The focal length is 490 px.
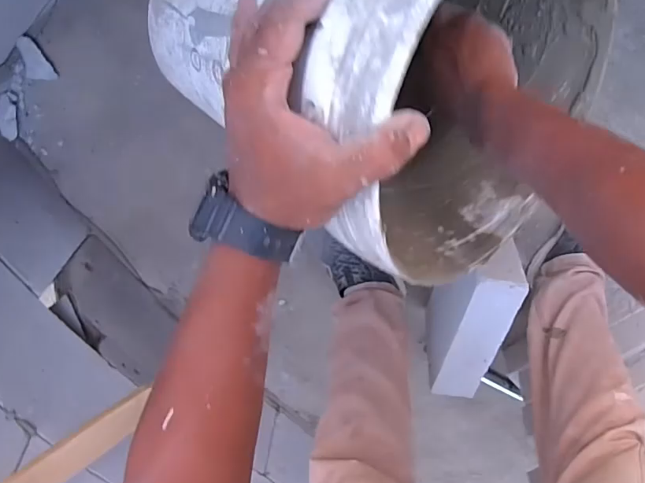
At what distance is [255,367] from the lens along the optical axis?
0.30 m

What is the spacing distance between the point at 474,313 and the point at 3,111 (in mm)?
873

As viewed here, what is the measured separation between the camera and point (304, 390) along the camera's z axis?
113.0 centimetres

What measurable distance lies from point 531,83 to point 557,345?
399 millimetres

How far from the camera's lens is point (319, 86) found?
0.25 m

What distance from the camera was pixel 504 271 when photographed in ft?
2.06

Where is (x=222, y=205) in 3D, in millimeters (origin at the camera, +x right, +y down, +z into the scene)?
(-58, -21, 275)

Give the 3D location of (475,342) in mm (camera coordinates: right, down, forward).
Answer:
(218, 144, 658)

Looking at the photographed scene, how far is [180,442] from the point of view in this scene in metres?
0.26

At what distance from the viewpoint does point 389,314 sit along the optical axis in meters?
0.76

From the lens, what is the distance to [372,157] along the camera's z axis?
223 mm

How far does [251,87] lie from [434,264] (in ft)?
0.73

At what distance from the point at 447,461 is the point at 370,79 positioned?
49.23 inches

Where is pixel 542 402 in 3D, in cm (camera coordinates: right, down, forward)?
(32.7, 24.0, 64.4)

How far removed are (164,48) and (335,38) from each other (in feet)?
0.92

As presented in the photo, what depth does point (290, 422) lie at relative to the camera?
1107 millimetres

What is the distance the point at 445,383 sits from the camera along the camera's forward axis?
2.368ft
